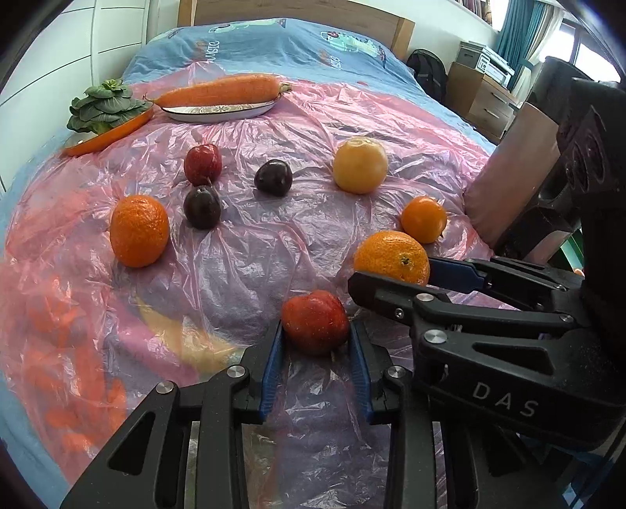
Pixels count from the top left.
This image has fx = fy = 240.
1. closer to camera: the white oval plate @ (x=219, y=114) or pixel (x=325, y=394)?
For the white oval plate @ (x=219, y=114) versus pixel (x=325, y=394), closer to the camera is pixel (x=325, y=394).
2. Is the carrot @ (x=220, y=90) farther from the camera than pixel (x=337, y=276), or is it the other way around?
Checking the carrot @ (x=220, y=90) against pixel (x=337, y=276), the farther from the camera turns out to be the carrot @ (x=220, y=90).
3. In this picture, how far from the camera is the red apple @ (x=315, y=327)?
The range from the camera to the red apple @ (x=315, y=327) is 103mm.
4. What is the distance between the camera and the pink plastic sheet @ (x=273, y=243)?
Relative to the camera, the pink plastic sheet @ (x=273, y=243) sits at a depth of 146mm.
5. Ranking pixel (x=206, y=222) and pixel (x=124, y=320) by distance from the camera, which comes out farther?
Of the two, pixel (x=206, y=222) and pixel (x=124, y=320), the farther is pixel (x=206, y=222).
6. What distance separates pixel (x=228, y=425) from the camera?
The z-distance from the camera to pixel (x=228, y=425) is 52mm.
7. If I'm looking through this camera, how far away is pixel (x=131, y=221)?
The camera is separated from pixel (x=131, y=221) by 106mm.
